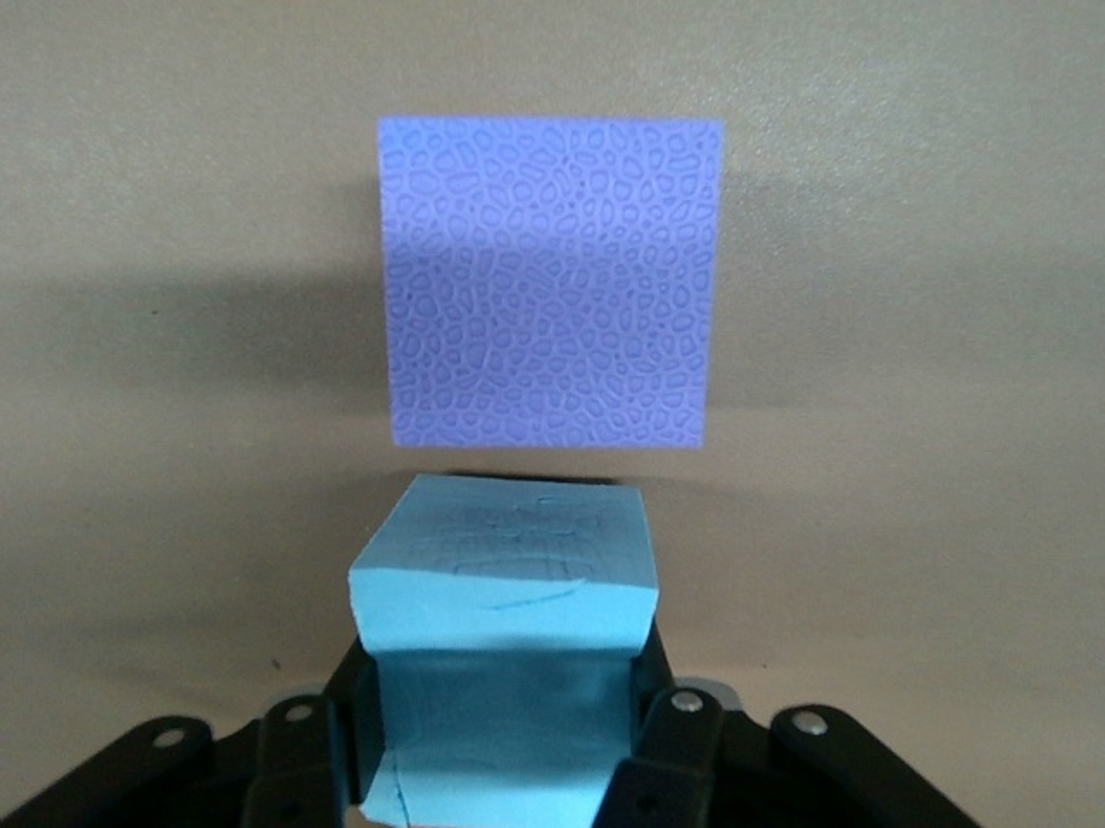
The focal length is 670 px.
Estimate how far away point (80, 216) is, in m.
0.168
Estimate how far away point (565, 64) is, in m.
0.161
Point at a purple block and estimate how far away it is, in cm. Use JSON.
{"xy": [549, 242], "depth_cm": 11.5}
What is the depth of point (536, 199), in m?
0.114
